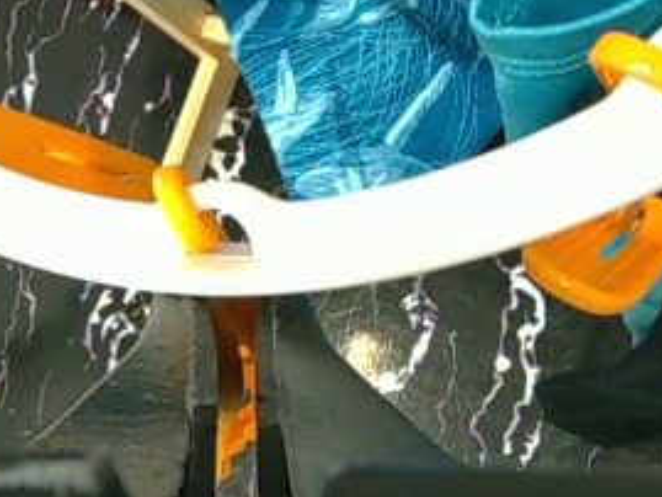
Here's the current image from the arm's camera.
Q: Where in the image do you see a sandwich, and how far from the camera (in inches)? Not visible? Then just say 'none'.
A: none
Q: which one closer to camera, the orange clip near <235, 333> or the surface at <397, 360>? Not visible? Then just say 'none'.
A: The orange clip near <235, 333>
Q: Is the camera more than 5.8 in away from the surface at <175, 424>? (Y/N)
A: N
